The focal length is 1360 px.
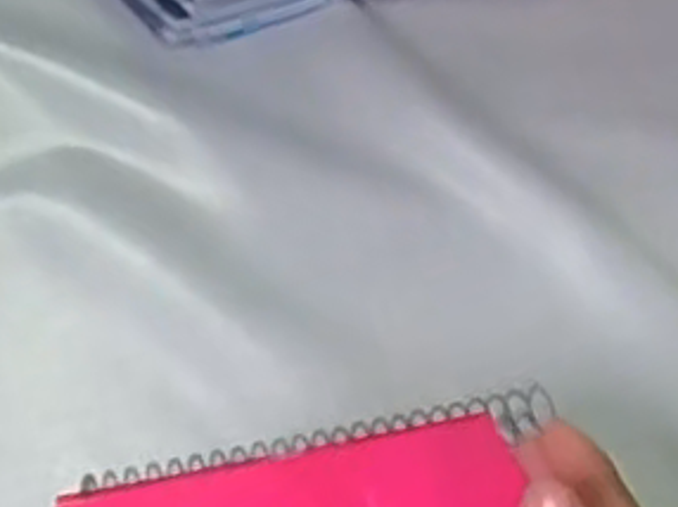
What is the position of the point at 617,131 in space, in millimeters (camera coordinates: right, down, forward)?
(140, -61, 677)

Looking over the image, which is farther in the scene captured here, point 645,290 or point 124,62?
point 124,62

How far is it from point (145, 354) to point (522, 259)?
0.547 feet

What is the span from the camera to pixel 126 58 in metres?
0.715

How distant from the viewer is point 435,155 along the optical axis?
0.651 meters

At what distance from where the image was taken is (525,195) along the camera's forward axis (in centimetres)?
62.7

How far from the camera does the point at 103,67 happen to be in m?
0.708

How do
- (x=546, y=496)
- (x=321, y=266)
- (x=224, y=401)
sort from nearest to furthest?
(x=546, y=496) < (x=224, y=401) < (x=321, y=266)

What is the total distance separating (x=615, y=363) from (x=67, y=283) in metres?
0.236

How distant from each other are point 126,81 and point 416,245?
0.192 meters

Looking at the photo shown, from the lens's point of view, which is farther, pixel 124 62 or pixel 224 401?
pixel 124 62

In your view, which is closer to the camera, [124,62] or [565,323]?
[565,323]

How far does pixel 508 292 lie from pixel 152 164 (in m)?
0.187

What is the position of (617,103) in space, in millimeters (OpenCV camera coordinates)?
(145, -78, 700)

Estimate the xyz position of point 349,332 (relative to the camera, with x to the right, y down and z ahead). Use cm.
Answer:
(0.5, 3.3, 57.4)

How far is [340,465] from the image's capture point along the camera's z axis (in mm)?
397

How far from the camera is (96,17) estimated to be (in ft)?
2.436

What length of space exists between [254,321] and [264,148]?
11.2 centimetres

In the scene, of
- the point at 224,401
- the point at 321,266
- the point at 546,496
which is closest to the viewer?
the point at 546,496

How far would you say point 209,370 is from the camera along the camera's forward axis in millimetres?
559

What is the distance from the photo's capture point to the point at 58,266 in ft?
1.984

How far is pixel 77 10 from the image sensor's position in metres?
0.747

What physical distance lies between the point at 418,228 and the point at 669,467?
168mm
